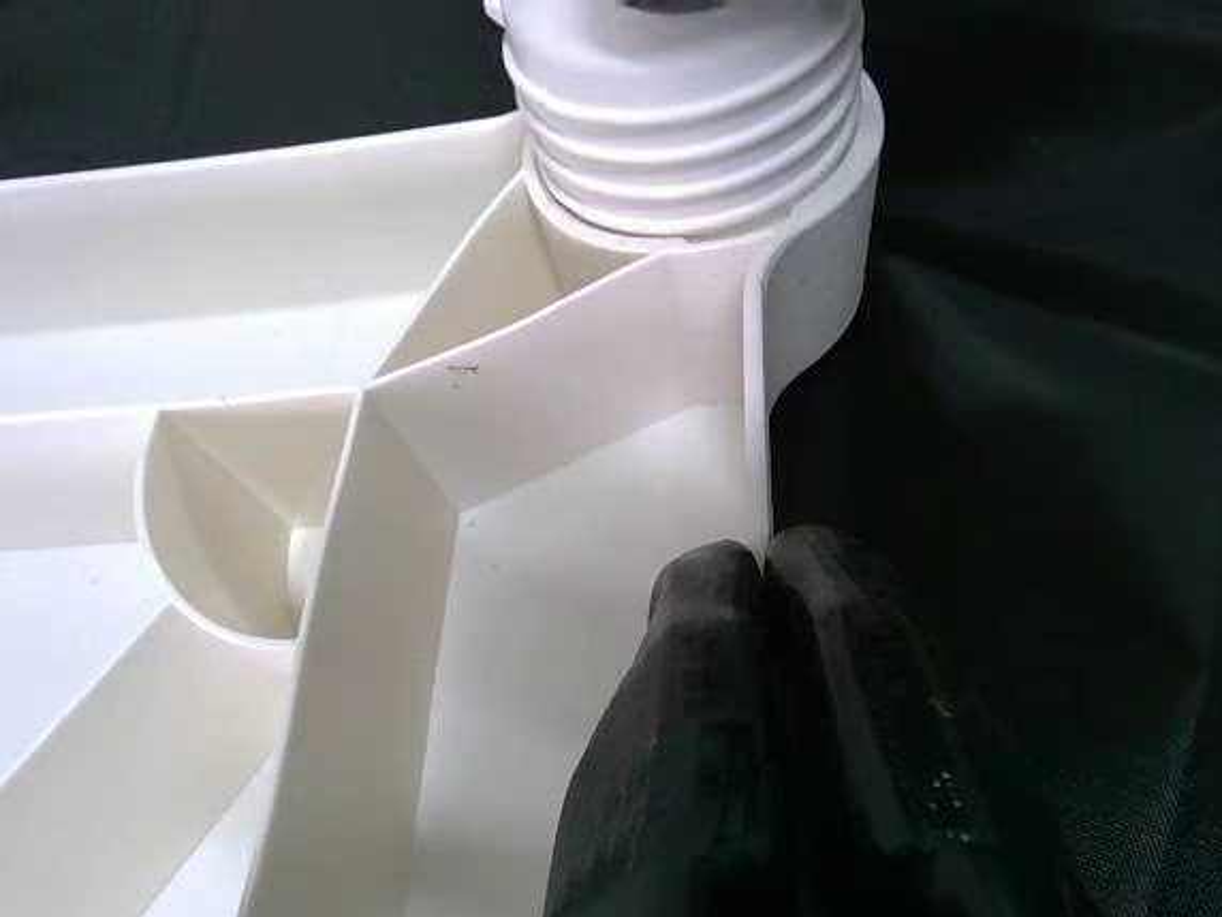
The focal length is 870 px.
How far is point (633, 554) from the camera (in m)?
0.153
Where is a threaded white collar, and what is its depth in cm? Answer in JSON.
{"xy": [686, 127], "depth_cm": 11.7}
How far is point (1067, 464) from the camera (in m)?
0.140
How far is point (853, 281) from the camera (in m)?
0.145
